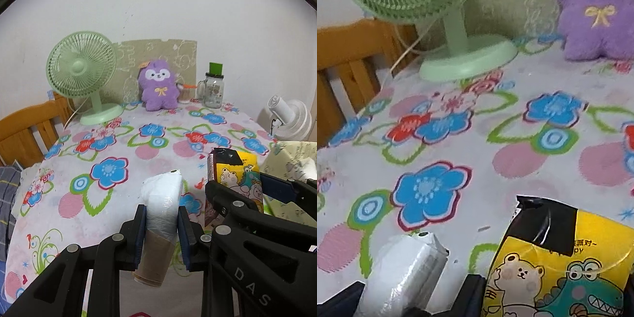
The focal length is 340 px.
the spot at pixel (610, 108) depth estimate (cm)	37.7
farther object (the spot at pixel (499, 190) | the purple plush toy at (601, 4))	purple plush toy at (601, 4)
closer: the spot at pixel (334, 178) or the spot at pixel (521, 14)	spot at pixel (334, 178)
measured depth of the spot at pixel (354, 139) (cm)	47.2
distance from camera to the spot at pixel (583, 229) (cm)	10.8
